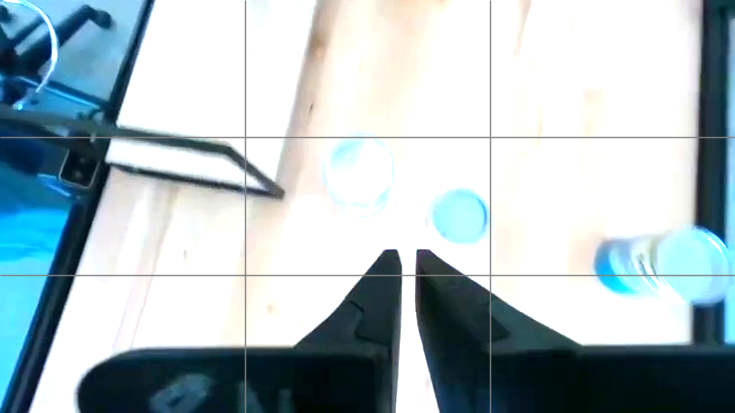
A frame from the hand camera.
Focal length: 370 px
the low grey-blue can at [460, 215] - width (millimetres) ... 66
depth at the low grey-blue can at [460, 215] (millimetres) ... 423
